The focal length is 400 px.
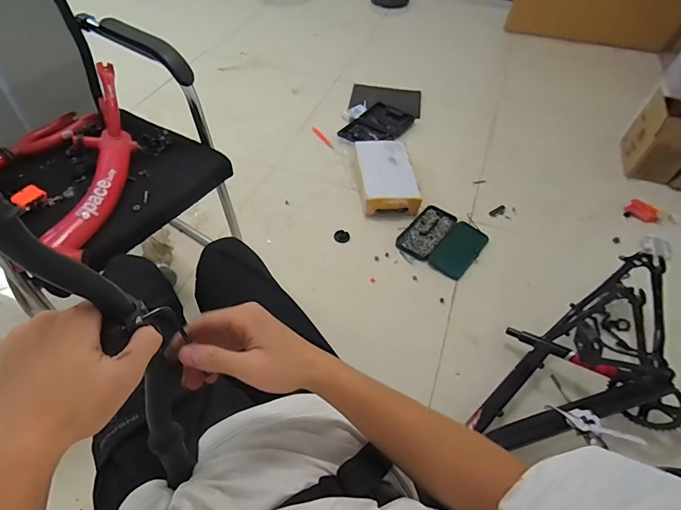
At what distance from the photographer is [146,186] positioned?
0.825m

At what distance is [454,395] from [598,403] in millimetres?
360

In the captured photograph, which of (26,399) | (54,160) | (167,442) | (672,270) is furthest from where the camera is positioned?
(672,270)

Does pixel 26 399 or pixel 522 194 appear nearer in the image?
pixel 26 399

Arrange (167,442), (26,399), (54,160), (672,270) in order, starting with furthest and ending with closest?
(672,270)
(54,160)
(167,442)
(26,399)

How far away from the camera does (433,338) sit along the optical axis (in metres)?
1.210

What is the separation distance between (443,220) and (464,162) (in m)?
0.309

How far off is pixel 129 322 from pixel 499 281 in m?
1.319

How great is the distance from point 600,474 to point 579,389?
0.949 metres

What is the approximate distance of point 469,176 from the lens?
164.1 centimetres

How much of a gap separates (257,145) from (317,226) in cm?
70.1

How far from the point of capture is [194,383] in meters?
0.359

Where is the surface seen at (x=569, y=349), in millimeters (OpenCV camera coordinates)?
(586, 249, 1120)

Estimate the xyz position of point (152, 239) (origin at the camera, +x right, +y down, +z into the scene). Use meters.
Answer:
(-0.596, -0.051, 1.219)

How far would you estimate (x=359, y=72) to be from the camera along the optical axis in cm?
219.2

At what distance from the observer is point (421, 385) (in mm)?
1159

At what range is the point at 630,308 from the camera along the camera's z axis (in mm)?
1285

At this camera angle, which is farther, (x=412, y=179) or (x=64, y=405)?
(x=412, y=179)

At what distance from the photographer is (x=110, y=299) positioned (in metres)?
0.282

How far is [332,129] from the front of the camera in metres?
1.810

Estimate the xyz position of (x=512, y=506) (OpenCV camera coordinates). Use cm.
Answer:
(13.8, 20.6, 33.7)

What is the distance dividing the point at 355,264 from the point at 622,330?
2.649 ft

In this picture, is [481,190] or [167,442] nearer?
[167,442]
